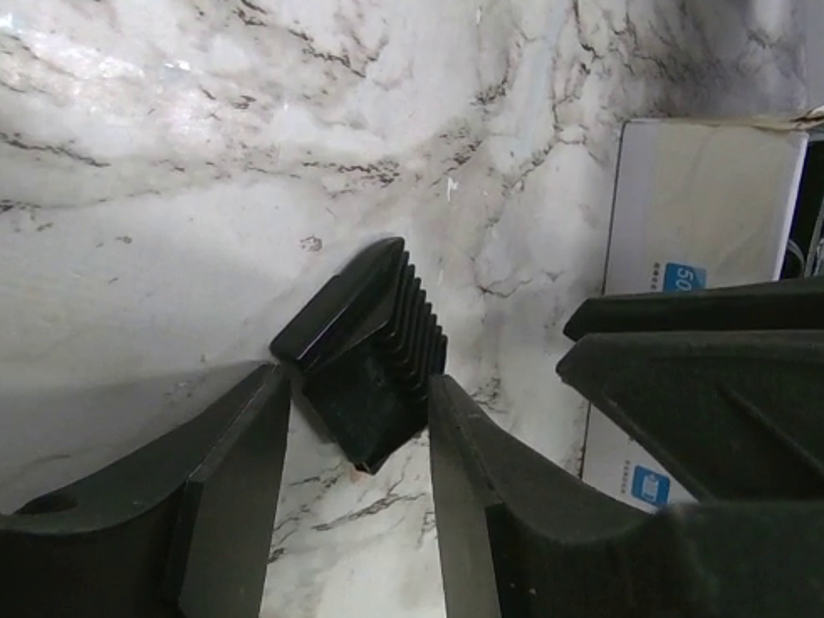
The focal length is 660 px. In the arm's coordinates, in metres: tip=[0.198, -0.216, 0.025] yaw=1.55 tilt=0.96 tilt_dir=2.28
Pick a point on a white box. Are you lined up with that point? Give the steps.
White box: pixel (704, 202)
Spot straight below the gripper: (337, 384)
Offset right in the picture ≈ 0.156 m
Offset up in the picture ≈ 0.027 m
Picture right, in the arm's axes = (cos(yaw), sin(yaw)) = (cos(1.55), sin(1.55)) = (0.021, 1.000)
Picture up, in the arm's axes = (-sin(yaw), cos(yaw)) = (-1.000, 0.021)
Move = offset right × picture right + offset up × picture up = 0.156 × (0.021, 1.000) + 0.027 × (-1.000, 0.021) = (-0.024, 0.157) m
Goal = tip + move = (0.198, -0.216) + (-0.024, 0.157) = (0.174, -0.059) m
Distance to move = √((-0.024)² + 0.157²) = 0.159 m
Lined up (within 0.02 m)? 0.159 ≥ 0.02, so no
